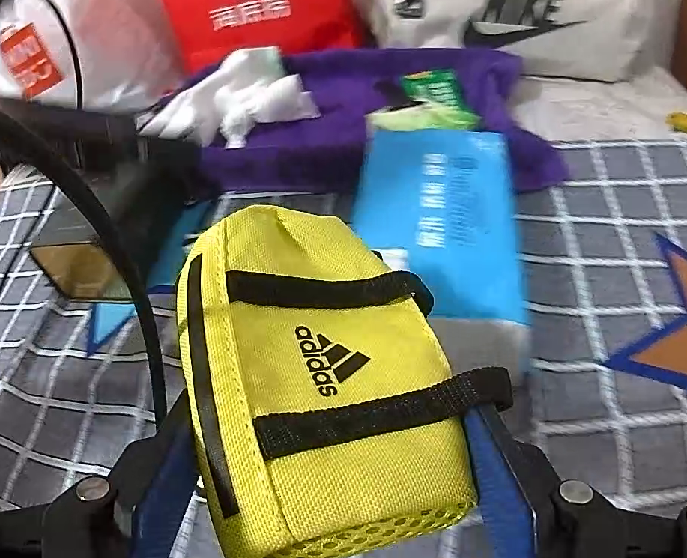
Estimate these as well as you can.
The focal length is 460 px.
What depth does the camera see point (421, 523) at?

10 cm

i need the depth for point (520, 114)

39 cm

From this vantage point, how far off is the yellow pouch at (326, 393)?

11 cm

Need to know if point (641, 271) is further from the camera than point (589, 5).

No

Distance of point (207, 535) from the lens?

19 cm

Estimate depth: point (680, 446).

17 cm

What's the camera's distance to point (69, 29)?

40 cm

